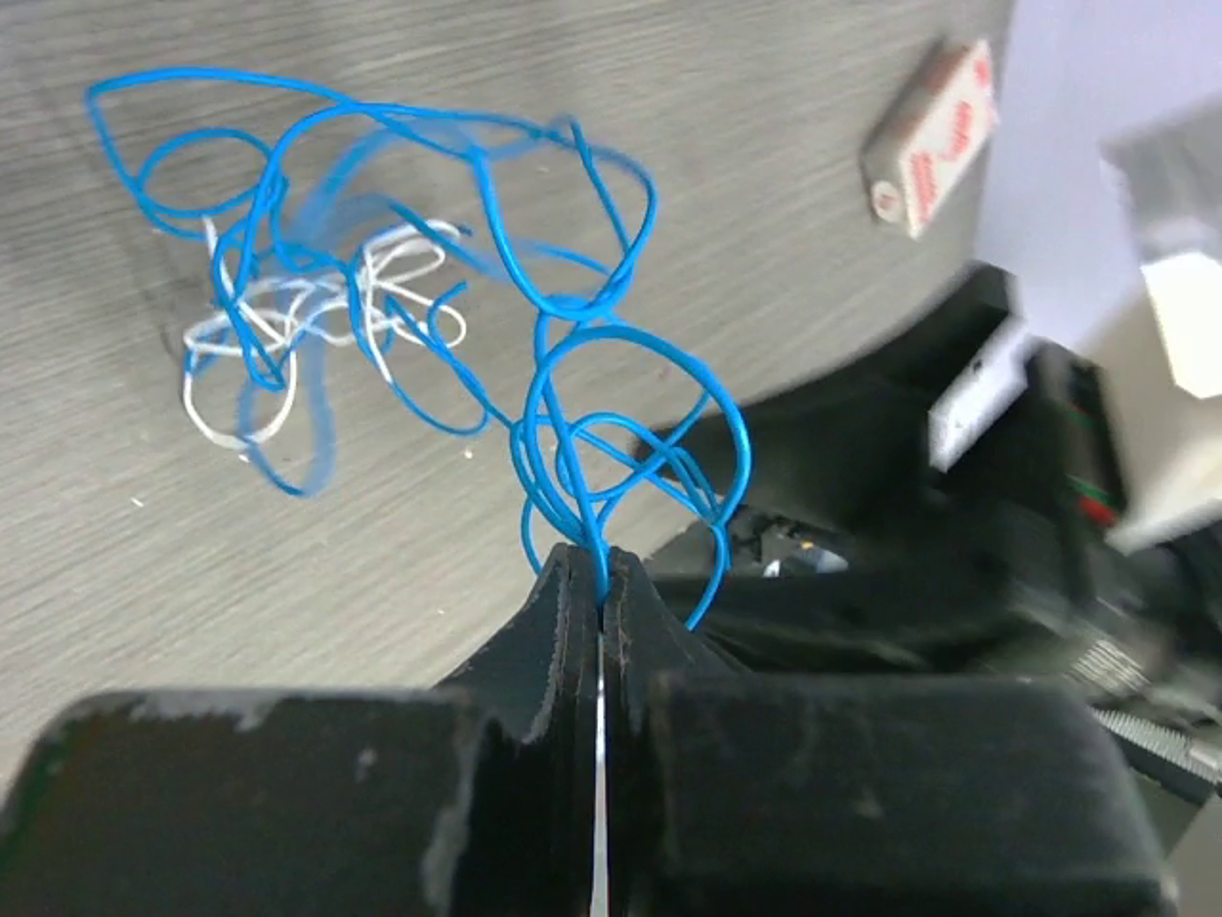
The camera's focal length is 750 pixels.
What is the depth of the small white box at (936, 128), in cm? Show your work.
True span ≈ 12.4 cm
Edge pixels: (877, 215), (990, 52)
Apparent span = √((990 - 877)² + (215 - 52)²) = 198 px
Distance = focal length · true span / apparent span = 750 · 12.4 / 198 = 47.0 cm
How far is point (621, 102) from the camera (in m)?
0.317
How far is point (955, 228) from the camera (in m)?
0.594
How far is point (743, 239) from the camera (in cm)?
41.0
